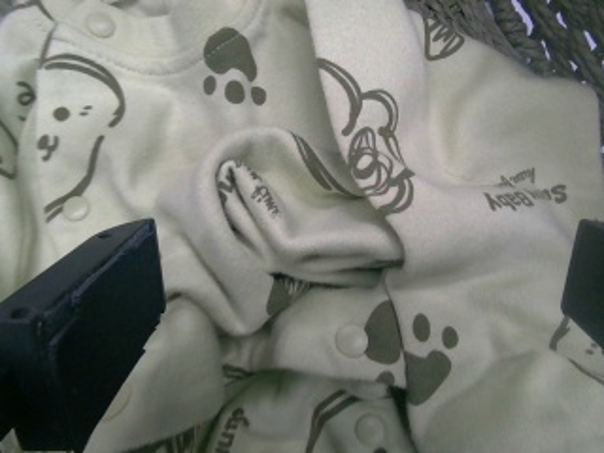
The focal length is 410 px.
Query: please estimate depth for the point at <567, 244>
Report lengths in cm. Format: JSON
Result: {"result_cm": 13.2}
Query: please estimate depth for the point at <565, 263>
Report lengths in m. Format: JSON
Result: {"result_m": 0.131}
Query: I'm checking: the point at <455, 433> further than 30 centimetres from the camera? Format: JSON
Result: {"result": false}
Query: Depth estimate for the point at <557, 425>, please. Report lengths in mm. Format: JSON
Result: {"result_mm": 115}
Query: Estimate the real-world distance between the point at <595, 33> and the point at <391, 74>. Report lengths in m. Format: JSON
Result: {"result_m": 0.069}
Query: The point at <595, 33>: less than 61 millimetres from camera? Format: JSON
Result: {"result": false}
